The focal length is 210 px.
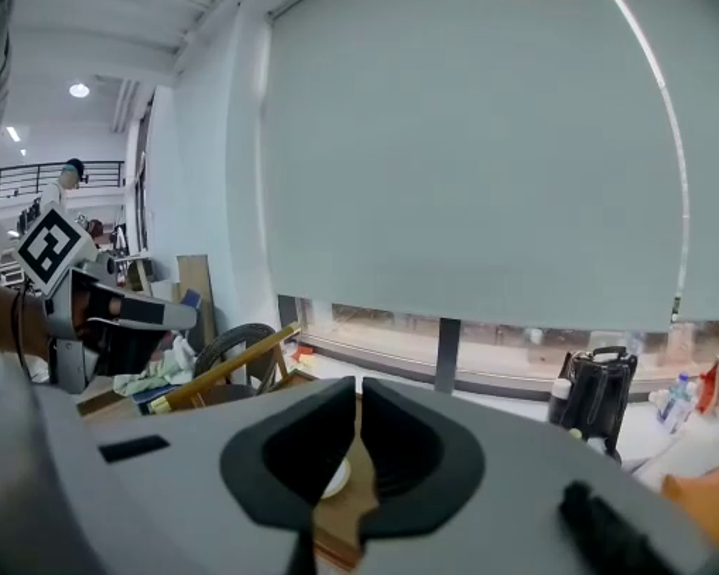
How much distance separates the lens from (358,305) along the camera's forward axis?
86.7cm

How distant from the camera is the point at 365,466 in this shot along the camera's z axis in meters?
0.32

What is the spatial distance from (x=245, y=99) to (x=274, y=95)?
0.16 m

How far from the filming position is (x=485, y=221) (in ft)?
1.88

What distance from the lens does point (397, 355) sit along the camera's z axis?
41.60 inches

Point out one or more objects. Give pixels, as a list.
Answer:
- slipper (331,481)

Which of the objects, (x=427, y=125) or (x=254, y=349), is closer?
(x=254, y=349)

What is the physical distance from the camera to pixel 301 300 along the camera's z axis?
1333 millimetres

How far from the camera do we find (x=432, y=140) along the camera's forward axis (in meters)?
0.58

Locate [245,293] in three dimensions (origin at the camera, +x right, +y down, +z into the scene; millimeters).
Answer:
(-590, 34, 1026)

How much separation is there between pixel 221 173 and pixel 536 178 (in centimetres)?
128.5

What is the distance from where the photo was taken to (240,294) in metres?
1.01

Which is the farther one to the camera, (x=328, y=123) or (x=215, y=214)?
(x=215, y=214)

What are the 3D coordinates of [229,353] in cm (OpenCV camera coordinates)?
(-81.5, 42.7, 120.2)

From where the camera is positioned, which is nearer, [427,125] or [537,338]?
[427,125]

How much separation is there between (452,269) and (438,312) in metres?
0.16

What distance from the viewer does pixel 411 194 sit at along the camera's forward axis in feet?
2.17

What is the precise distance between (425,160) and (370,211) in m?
0.26
